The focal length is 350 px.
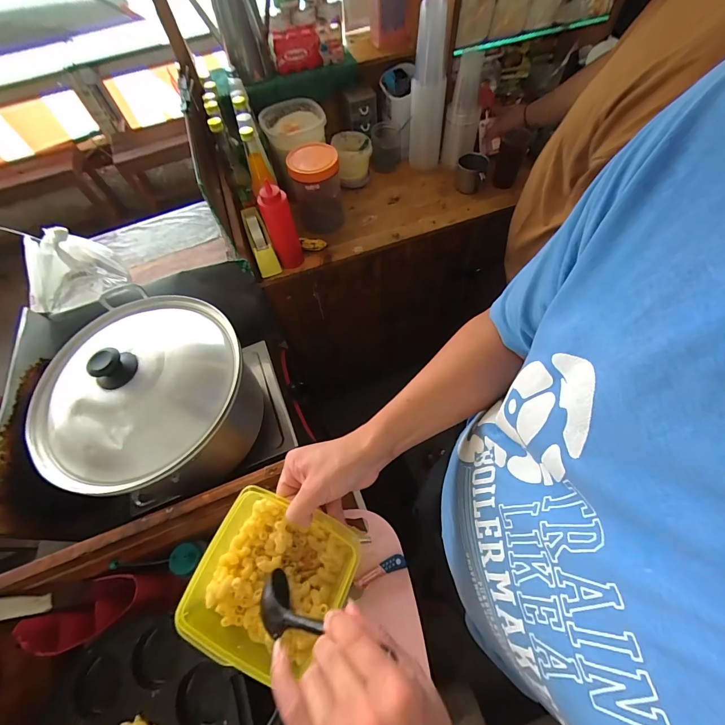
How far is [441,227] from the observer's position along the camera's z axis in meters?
0.937

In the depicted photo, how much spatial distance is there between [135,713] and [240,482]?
29.3 centimetres

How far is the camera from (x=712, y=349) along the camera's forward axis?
0.164m

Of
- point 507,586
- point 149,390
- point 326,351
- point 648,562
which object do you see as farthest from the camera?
point 326,351

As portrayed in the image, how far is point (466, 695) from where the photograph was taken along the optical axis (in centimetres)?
90.1

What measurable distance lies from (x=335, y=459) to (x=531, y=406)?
183mm

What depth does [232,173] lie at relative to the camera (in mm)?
877

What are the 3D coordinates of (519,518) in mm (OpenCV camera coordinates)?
(130, 129, 287)

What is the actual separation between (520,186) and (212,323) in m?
0.933

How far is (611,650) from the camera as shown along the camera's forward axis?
0.199m

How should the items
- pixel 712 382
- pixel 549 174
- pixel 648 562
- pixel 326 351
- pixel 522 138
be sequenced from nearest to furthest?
1. pixel 712 382
2. pixel 648 562
3. pixel 549 174
4. pixel 522 138
5. pixel 326 351

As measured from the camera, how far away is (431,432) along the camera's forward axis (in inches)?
15.36

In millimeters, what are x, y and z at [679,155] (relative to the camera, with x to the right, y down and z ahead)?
(165, -107, 179)

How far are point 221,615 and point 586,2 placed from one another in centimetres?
138.1

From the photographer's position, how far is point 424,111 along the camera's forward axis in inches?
36.32

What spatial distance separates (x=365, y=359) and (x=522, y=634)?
101.5 cm

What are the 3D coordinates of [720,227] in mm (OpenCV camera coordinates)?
(174, -66, 168)

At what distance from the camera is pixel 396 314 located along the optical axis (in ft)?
3.759

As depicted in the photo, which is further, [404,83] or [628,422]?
[404,83]

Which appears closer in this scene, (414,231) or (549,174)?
(549,174)

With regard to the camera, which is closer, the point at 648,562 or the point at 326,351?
the point at 648,562

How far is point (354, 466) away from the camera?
1.119 ft

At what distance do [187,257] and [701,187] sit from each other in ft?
3.824
